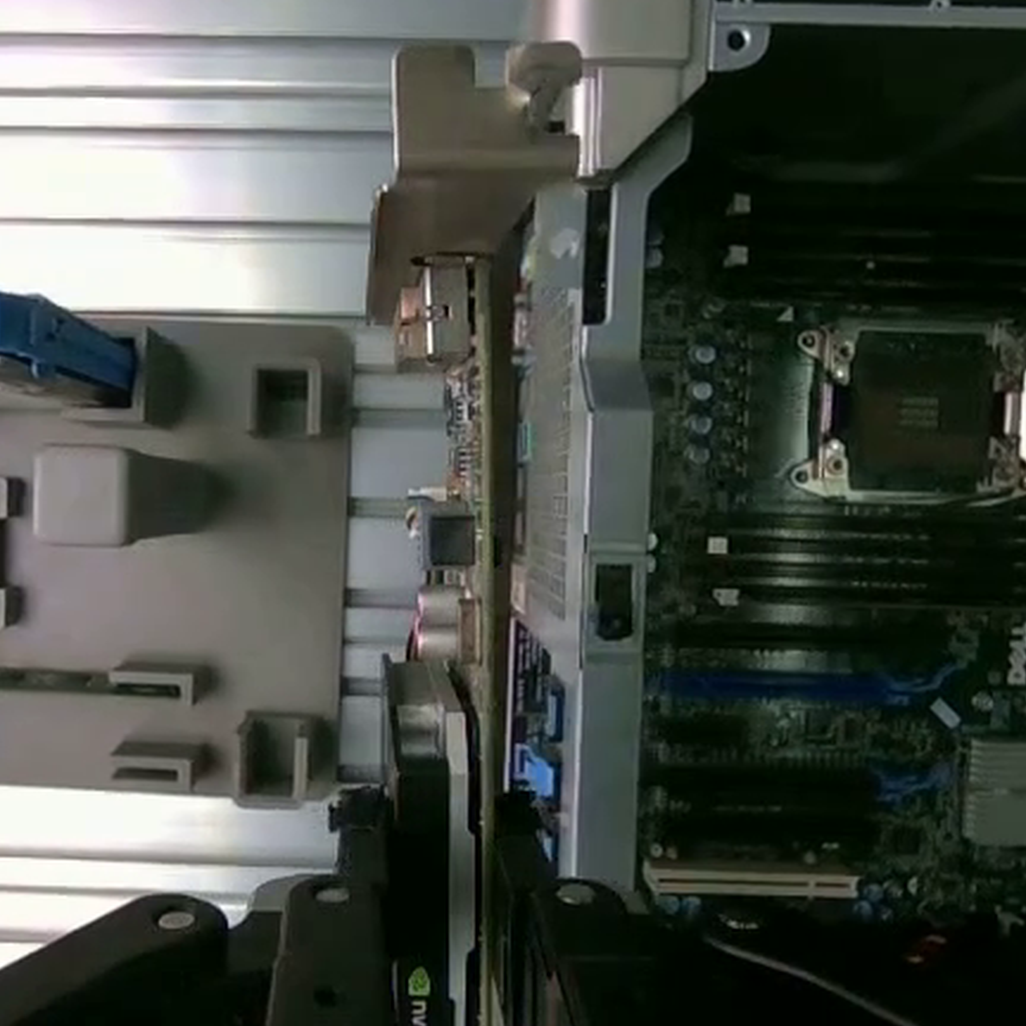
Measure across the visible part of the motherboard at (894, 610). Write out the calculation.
Actual size: about 30.7 cm
Endpoints: (894, 188), (894, 917)
Size in pixels = 917 - 188 = 729 px
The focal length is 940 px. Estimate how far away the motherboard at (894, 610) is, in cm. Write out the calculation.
Distance from the camera = focal length * actual size / size in pixels = 940 * 30.7 / 729 = 39.6 cm
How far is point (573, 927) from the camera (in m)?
0.10
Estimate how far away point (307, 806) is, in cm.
42.4
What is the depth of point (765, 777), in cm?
39.8
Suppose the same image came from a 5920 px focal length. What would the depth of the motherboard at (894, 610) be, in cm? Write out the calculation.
Distance from the camera = focal length * actual size / size in pixels = 5920 * 30.7 / 729 = 249.3 cm
